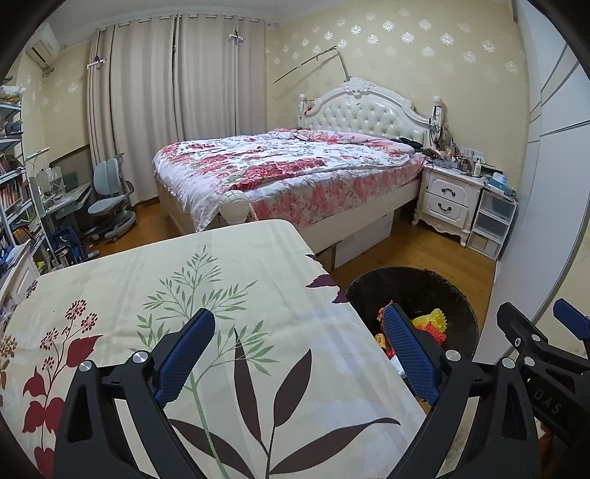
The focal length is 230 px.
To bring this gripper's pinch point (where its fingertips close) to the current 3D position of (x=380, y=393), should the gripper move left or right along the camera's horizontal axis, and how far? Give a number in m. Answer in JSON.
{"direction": "right", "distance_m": 0.084}

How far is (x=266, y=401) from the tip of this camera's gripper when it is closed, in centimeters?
12.2

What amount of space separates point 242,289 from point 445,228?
185.7 centimetres

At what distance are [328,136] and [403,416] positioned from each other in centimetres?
196.7

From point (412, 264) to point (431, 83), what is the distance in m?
1.77

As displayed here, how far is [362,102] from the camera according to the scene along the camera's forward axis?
2022 mm

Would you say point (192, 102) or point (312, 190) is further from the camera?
point (192, 102)

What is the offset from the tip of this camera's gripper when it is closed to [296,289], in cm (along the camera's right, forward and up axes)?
(0.1, 18.1, -2.2)

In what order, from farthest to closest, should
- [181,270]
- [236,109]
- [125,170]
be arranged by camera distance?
[236,109]
[125,170]
[181,270]

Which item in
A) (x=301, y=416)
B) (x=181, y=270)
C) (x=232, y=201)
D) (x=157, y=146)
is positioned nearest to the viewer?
(x=301, y=416)

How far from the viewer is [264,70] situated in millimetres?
2628

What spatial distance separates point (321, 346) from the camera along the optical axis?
234 mm

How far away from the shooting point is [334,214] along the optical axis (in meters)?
1.03

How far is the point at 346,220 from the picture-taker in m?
1.12

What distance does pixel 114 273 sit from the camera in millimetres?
332

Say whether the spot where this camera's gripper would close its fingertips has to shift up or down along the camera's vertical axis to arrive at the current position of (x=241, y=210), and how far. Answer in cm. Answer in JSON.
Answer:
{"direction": "up", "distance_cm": 14.4}

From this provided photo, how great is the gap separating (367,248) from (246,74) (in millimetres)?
2897

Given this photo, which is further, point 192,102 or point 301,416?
point 192,102

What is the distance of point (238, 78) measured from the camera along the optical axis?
7.913 feet

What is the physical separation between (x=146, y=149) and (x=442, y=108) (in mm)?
3224

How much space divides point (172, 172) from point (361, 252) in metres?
1.29

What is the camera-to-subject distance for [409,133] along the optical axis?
1.80 meters

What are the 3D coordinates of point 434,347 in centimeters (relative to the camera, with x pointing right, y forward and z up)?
(5.6, 7.3, -4.0)

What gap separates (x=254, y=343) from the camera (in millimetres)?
234

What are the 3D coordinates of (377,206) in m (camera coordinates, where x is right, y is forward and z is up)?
(0.493, 1.297, 0.249)

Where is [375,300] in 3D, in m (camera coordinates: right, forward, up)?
(0.162, 0.438, -0.109)

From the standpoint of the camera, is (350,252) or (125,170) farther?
(125,170)
